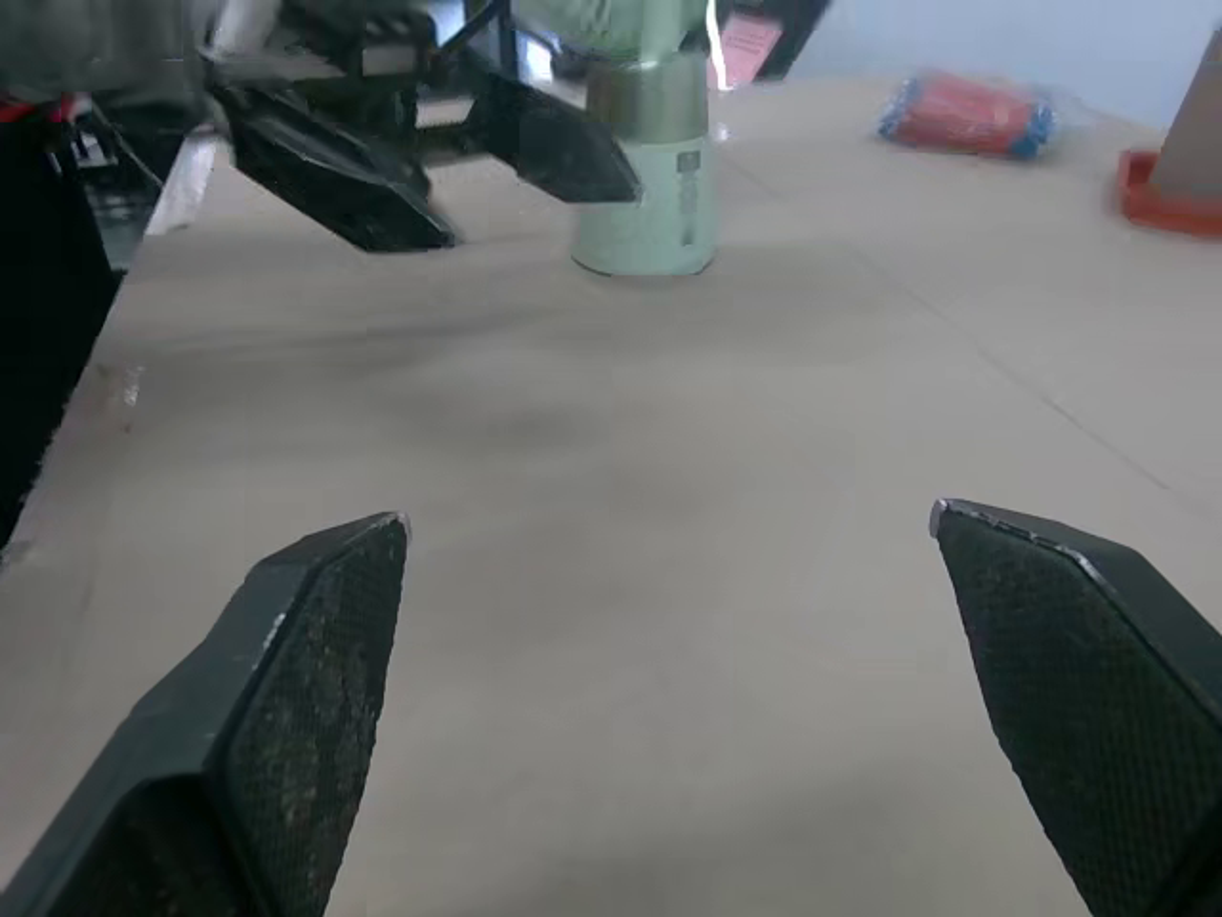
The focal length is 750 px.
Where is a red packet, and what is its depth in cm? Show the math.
Location: (965, 113)
Opposite edges: (889, 103), (1055, 131)
Size in the image = √((1055 − 889)² + (131 − 103)²) = 168 px
True size ≈ 11.8 cm
Distance = focal length × true size / size in the image = 750 × 11.8 / 168 = 52.7 cm
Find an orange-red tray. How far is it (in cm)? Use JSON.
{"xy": [1175, 218], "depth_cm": 41.8}
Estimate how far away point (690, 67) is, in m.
0.324
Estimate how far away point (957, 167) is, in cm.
52.0
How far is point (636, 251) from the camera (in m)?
0.366
